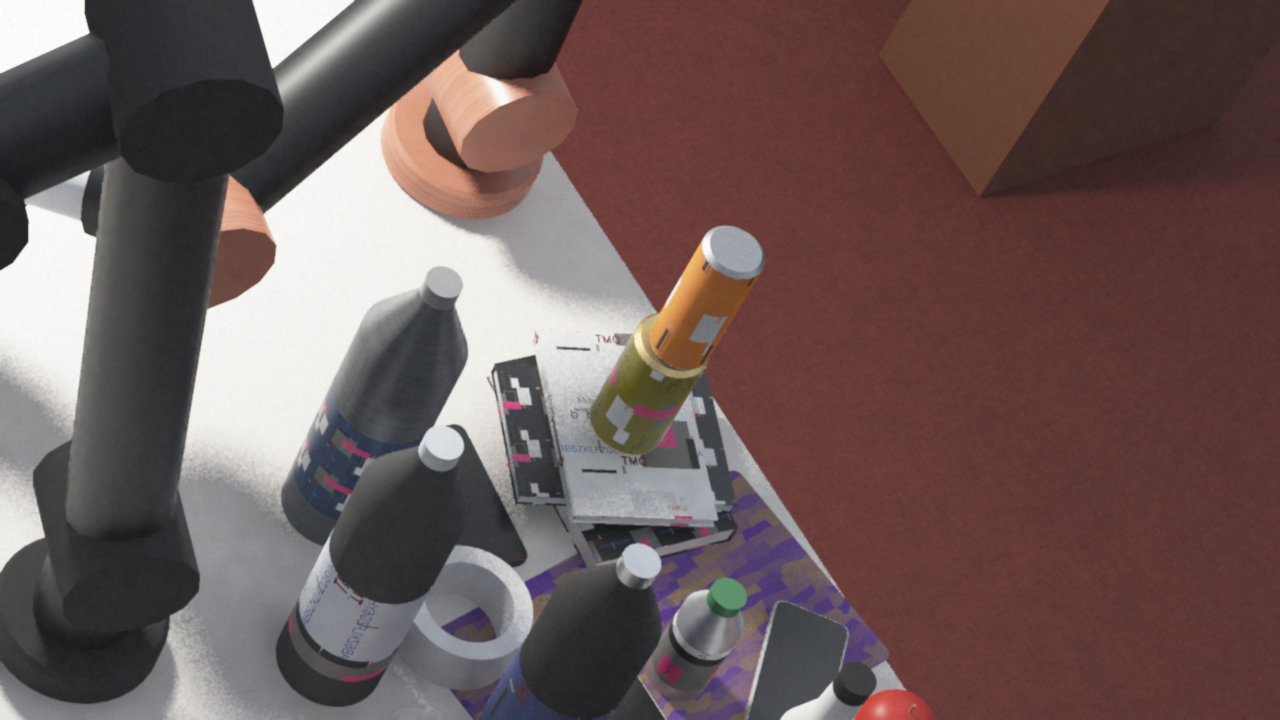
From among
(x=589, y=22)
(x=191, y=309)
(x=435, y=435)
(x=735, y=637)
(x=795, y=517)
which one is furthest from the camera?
(x=589, y=22)

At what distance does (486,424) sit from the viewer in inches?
127.19

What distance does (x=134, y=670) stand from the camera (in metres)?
2.928

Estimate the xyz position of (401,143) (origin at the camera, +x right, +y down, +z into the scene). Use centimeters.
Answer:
(-20.9, -19.0, 333.6)

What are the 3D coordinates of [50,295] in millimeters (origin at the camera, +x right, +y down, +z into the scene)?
(-489, -53, 3153)

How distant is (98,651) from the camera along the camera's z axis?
115.20 inches

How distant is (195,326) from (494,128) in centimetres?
70.5

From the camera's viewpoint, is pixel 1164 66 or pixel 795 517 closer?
pixel 795 517

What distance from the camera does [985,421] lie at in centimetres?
443.1

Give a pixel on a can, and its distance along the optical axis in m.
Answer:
(707, 297), 3.039 m

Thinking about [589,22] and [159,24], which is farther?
[589,22]

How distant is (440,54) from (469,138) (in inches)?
9.28

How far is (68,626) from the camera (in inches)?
114.14

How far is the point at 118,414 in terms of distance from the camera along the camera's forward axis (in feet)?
8.745

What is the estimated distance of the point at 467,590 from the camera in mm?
3108

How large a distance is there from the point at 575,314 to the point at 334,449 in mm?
389

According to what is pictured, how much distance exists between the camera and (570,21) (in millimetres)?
3214

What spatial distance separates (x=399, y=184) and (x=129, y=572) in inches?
25.46
